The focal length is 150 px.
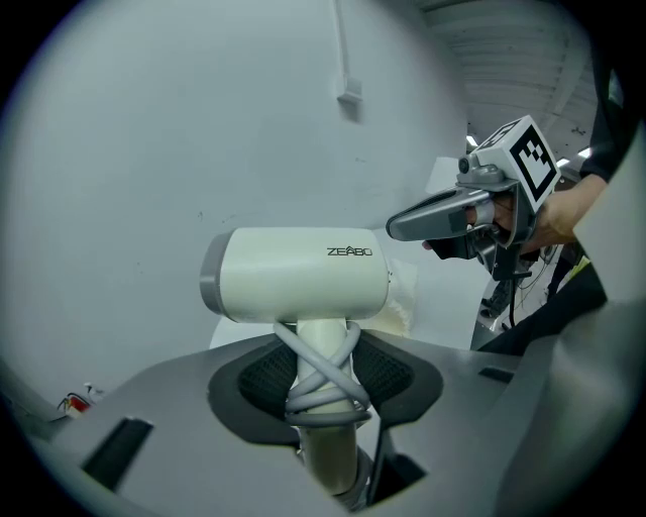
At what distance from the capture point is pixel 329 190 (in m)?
0.529

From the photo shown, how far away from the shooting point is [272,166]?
0.392m

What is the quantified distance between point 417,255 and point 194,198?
2.380ft

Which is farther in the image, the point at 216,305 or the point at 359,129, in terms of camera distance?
the point at 359,129

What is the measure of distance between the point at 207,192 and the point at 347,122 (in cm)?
52.2

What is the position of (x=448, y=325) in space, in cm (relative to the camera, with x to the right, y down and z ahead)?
(27.4, 14.9, 26.6)

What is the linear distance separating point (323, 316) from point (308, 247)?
1.72 inches

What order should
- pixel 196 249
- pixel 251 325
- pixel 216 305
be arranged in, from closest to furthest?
pixel 216 305 → pixel 251 325 → pixel 196 249

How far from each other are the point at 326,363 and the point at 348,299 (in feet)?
0.127

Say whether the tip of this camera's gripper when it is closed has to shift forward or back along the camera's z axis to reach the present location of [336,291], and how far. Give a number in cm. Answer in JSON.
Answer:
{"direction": "back", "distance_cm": 2.2}

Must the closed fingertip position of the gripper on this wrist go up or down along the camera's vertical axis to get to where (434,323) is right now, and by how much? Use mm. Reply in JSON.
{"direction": "down", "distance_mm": 90}

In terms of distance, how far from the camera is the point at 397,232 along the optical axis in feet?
0.497

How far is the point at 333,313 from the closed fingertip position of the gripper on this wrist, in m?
0.027

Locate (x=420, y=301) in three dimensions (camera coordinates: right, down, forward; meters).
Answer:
(0.239, 0.107, 0.336)

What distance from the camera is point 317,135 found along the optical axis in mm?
418

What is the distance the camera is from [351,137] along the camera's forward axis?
481 millimetres

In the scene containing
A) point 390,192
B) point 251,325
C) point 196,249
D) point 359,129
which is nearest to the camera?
point 251,325

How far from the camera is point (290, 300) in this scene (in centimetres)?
8.5

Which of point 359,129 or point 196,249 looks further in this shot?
point 359,129

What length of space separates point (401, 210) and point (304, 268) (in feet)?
3.020

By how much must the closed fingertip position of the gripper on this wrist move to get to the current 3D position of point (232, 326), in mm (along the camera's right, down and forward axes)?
(-220, 105, 195)

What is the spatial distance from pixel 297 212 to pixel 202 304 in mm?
454

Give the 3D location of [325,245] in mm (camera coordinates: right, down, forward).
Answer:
(1, -8, 94)

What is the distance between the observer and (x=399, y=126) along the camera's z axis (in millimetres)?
566

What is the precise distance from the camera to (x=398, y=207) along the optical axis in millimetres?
794

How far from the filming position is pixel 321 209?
544mm

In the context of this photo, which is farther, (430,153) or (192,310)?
(430,153)
